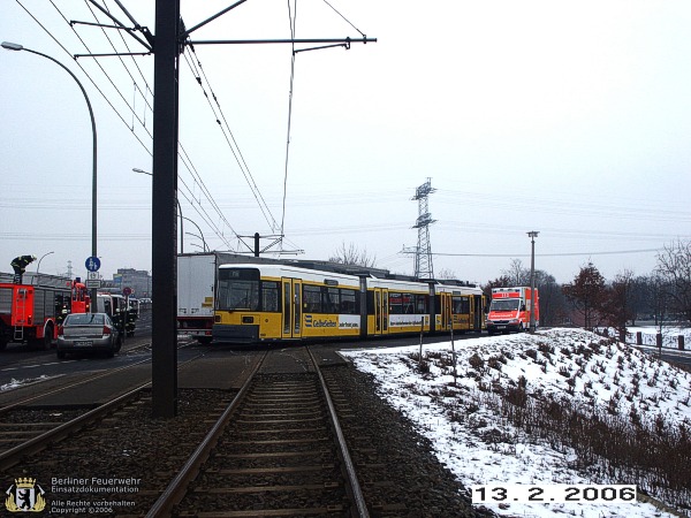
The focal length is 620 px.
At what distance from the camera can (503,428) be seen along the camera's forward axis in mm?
9578

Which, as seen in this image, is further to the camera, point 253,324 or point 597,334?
point 597,334

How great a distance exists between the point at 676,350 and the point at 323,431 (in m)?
50.9

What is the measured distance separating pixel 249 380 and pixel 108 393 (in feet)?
9.09

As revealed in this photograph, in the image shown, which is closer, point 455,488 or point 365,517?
point 365,517

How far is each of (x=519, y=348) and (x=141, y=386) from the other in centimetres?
1826

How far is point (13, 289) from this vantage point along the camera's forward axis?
24.7 m

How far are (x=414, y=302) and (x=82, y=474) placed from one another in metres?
28.0

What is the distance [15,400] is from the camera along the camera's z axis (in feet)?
36.5

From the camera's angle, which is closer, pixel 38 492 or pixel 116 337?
pixel 38 492

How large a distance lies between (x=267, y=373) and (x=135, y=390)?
4391 millimetres

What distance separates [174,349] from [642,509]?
256 inches

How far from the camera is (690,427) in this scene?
15.8 meters

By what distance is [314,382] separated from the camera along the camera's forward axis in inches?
538

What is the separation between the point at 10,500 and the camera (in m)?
5.27

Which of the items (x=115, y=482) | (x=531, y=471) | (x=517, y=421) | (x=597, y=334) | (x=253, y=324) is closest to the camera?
(x=115, y=482)

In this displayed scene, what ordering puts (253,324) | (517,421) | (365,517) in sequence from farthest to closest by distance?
(253,324) → (517,421) → (365,517)

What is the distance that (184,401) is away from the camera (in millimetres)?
10883

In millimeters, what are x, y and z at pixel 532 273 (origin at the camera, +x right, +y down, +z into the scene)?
(11542, 888, 38531)

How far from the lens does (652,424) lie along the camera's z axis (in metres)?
16.3

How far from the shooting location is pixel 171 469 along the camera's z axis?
620cm

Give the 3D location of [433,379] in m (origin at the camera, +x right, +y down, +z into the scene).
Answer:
(2.15, 2.94, 15.25)

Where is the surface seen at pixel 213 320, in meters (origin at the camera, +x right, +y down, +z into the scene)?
(-5.42, 2.53, 25.67)
